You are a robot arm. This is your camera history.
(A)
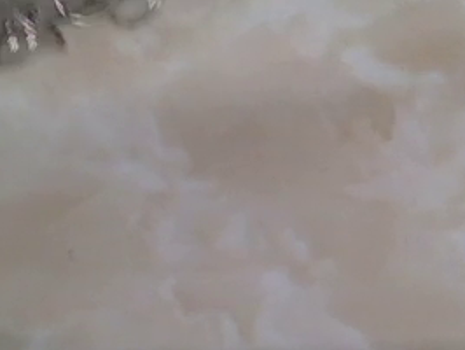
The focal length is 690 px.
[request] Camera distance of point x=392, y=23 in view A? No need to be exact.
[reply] About 238 millimetres from the camera.
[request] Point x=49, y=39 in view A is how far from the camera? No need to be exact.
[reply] About 239 millimetres from the camera.
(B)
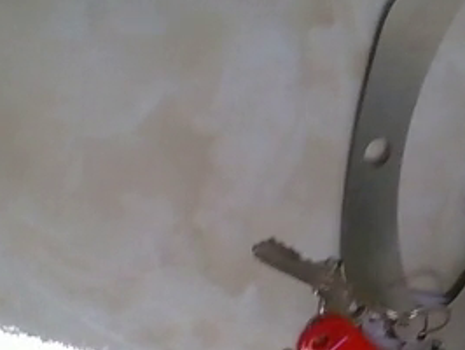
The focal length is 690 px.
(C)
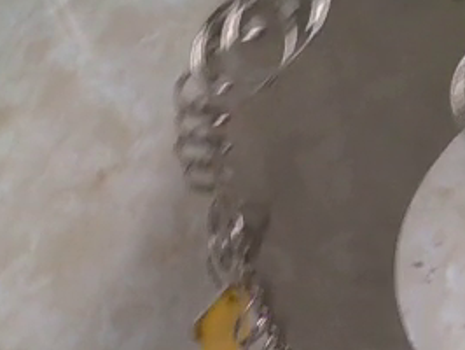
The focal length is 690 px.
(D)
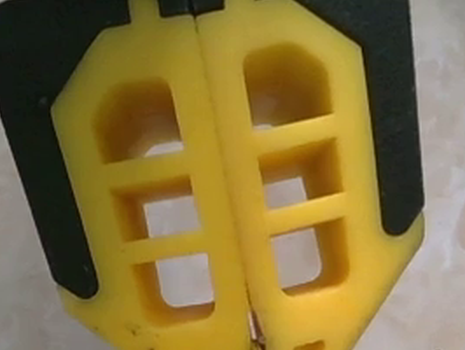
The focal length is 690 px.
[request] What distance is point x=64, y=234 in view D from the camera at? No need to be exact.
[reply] About 88 millimetres.
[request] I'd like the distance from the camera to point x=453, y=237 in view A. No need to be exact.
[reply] Around 182 millimetres.
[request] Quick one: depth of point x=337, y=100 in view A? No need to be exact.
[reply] About 216 millimetres from the camera.
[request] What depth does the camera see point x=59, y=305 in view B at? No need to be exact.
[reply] Around 184 millimetres.
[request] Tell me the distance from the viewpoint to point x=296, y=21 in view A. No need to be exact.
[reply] Somewhere near 240 millimetres.
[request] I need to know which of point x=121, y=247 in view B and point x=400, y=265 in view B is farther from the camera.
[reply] Point x=400, y=265 in view B lies farther out.
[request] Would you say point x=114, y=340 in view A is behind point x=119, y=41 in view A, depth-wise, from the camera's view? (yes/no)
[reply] no
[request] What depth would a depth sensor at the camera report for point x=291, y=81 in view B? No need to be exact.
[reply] Approximately 195 millimetres.
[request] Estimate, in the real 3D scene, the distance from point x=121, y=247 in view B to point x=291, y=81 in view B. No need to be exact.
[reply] 66 millimetres
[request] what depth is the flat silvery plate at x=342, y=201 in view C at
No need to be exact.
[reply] Its depth is about 130 millimetres.
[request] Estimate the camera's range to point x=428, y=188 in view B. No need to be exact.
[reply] Estimated at 229 millimetres.
